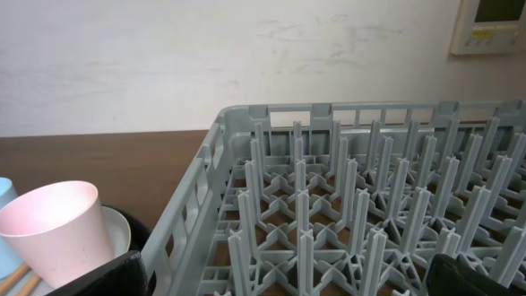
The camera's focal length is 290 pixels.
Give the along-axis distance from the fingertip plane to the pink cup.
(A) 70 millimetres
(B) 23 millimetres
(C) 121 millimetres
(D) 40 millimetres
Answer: (C)
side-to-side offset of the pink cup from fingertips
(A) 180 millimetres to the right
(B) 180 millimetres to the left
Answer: (B)
